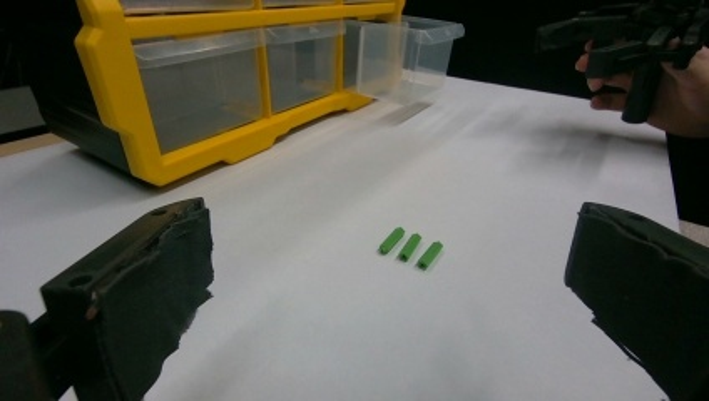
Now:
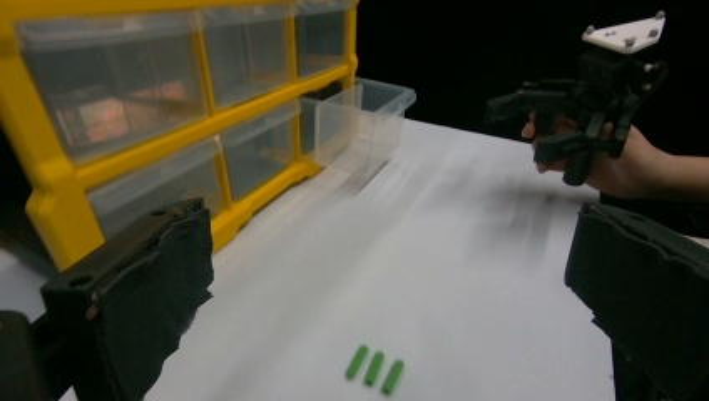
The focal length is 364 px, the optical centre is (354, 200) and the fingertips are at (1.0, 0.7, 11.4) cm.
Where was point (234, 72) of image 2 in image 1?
out of view
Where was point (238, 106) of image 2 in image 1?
[284, 8]
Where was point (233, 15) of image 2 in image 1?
out of view
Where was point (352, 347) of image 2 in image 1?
[385, 231]
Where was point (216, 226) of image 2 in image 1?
[254, 128]
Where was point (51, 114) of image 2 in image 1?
out of view
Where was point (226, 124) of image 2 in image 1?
[271, 21]
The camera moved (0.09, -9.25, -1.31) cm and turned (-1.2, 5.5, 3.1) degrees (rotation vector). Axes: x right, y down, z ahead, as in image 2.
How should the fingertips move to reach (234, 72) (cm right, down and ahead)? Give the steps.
Match in image 1: out of view, so can't triangulate
Depth by eye ≈ 32.4 cm
Right of the camera = (x − centre x) × depth ÷ focal length = (234 − 354) × 32.4 ÷ 364 = -10.7 cm
Down from the camera = (y − centre y) × depth ÷ focal length = (72 − 200) × 32.4 ÷ 364 = -11.4 cm
Offset = (right, down, depth) − fingertips = (-10.7, -11.4, 32.4) − (1.0, 0.7, 11.4) = (-11.7, -12.1, 21.0) cm
Between the fingers? no
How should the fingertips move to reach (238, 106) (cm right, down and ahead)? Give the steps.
Match in image 1: (284, 8)
Lens distortion: small
Corrected for the turn = (284, 8) rotated by (1.2, -5.5, -3.1) degrees = (235, -2)
Disparity in y = -2 − 106 = -108 px
Pixels from centre = -2 − 200 = -202 px
Depth = (focal length × move down − pixels from centre × move ahead) ÷ disparity = (364 × (-9.25) − (-202) × (-1.31)) ÷ (-108) = (-3367 − 264.62) ÷ (-108) = -3631.62 ÷ (-108) = 33.6 cm
Right of the camera = (x − centre x) × depth ÷ focal length = (238 − 354) × 33.6 ÷ 364 = -10.7 cm
Down from the camera = (y − centre y) × depth ÷ focal length = (106 − 200) × 33.6 ÷ 364 = -8.7 cm
Offset = (right, down, depth) − fingertips = (-10.7, -8.7, 33.6) − (1.0, 0.7, 11.4) = (-11.7, -9.4, 22.2) cm
Between the fingers? no
